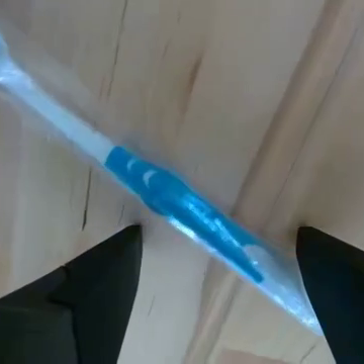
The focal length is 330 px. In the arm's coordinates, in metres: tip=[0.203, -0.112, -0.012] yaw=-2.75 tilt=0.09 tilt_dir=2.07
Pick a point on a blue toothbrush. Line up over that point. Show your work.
Blue toothbrush: pixel (160, 195)
Spot straight below the gripper: (221, 238)
Offset right in the picture ≈ -0.020 m
Offset up in the picture ≈ 0.016 m
Picture right, in the arm's axes = (cos(yaw), sin(yaw)) = (cos(-2.75), sin(-2.75)) = (-0.924, -0.382)
Picture up, in the arm's axes = (-sin(yaw), cos(yaw)) = (0.382, -0.924)
Move = offset right × picture right + offset up × picture up = -0.020 × (-0.924, -0.382) + 0.016 × (0.382, -0.924) = (0.025, -0.007) m
New position = tip + move = (0.203, -0.112) + (0.025, -0.007) = (0.228, -0.119) m
Length of the move = √(0.025² + (-0.007)²) = 0.026 m
Lined up to begin with (within 0.02 m)? 0.026 ≥ 0.02, so no
